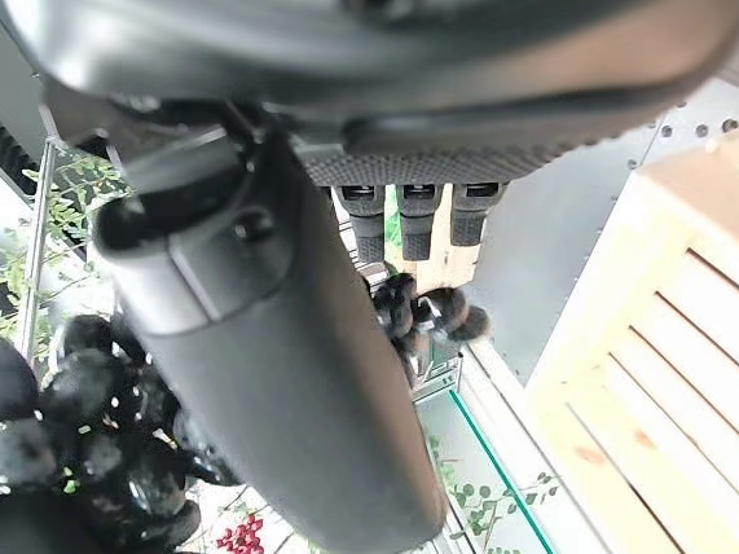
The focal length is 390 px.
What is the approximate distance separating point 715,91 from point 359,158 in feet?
1.265

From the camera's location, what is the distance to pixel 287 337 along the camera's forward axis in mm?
63

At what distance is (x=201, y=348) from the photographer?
0.059 m

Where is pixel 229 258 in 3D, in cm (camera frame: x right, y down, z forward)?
(-2.0, -0.3, 5.6)

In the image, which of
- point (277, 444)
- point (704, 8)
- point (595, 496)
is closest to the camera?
point (704, 8)

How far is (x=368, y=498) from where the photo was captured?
8.4 centimetres

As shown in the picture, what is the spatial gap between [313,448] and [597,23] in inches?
3.01

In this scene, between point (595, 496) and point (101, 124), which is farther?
point (595, 496)

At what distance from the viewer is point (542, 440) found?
52.1 cm

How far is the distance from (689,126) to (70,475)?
1.531 feet

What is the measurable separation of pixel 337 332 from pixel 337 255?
14 mm

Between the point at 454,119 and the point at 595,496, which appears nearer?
the point at 454,119

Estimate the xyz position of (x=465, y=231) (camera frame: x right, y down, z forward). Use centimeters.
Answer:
(3.9, -1.9, 16.2)

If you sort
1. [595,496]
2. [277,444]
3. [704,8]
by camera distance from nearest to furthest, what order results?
[704,8] → [277,444] → [595,496]

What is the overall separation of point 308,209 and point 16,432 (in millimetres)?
94

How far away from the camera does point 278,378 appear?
0.210 ft

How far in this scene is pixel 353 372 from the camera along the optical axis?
0.072 m

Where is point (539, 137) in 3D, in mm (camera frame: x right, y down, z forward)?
(26, -22, 62)

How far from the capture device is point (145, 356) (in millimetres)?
115

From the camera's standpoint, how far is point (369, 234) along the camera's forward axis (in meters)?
0.156

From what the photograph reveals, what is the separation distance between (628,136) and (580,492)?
419 mm

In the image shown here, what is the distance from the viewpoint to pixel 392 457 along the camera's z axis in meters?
0.083

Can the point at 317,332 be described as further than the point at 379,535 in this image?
No
